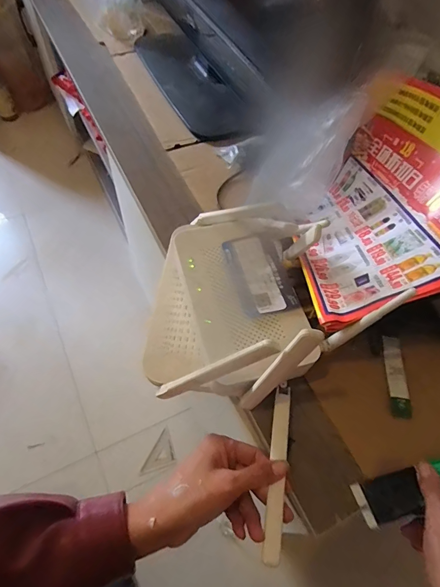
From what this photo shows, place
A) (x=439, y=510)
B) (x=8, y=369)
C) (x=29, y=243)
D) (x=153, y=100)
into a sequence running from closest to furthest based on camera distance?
(x=439, y=510), (x=153, y=100), (x=8, y=369), (x=29, y=243)

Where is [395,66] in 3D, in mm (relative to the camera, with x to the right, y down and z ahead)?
(191, -245, 392)

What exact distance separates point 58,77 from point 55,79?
2.1 cm

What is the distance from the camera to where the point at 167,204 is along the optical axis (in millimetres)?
553

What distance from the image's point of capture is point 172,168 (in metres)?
0.596

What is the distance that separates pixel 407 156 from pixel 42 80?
4.905 ft

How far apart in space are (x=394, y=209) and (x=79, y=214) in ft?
2.995

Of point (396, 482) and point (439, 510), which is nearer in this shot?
point (439, 510)

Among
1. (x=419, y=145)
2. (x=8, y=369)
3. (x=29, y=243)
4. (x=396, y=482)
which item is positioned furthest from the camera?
(x=29, y=243)

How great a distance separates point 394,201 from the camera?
0.406 metres

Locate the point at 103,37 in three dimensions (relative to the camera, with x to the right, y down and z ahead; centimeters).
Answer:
(-26.9, -59.0, 84.0)

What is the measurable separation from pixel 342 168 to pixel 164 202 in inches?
10.55

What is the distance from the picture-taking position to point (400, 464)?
34.9 centimetres

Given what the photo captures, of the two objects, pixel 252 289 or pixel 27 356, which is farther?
pixel 27 356

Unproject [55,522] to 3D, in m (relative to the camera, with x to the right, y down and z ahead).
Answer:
(-0.131, 0.183, 0.266)

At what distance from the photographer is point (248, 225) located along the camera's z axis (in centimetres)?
42.5

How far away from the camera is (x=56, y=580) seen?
0.247 meters

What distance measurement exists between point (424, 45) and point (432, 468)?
43.2cm

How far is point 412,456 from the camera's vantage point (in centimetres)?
35.2

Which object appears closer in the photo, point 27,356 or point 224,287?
point 224,287

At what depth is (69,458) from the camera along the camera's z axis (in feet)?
2.451

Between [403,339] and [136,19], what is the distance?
90.3 cm

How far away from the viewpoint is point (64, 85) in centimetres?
106.4
